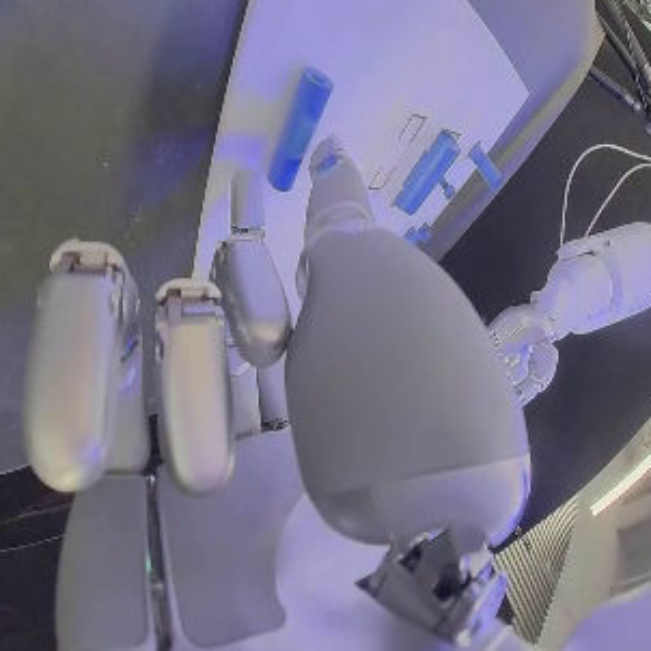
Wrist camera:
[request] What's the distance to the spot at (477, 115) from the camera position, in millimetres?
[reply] Looks like 230 millimetres.
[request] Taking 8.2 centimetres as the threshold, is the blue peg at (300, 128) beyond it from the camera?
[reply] yes
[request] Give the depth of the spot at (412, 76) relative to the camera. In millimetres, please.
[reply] Close to 142 millimetres.
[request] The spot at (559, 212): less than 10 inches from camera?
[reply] no
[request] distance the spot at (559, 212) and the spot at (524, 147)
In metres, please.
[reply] Somewhere around 0.243 metres.
